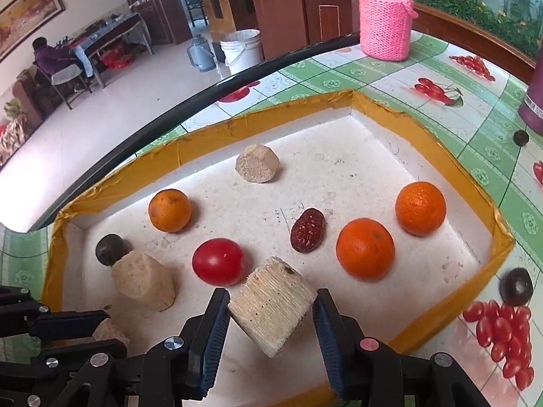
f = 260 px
**Question:** With +z pointing forward from the camera, does the pink knitted jar have the lesser z coordinate compared with the red date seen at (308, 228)?
**Answer:** no

**Question:** If you stuck a marker halfway between the red date and the pink knitted jar, which side of the marker would the red date be on, right or left?
**Answer:** left

**Question:** Which half of the photo would you search to find the pink knitted jar, left or right?
**Answer:** right

**Question:** In a depth image where larger numbers mean farther from the camera, which would have the smaller value, the red date or the pink knitted jar?
**Answer:** the red date

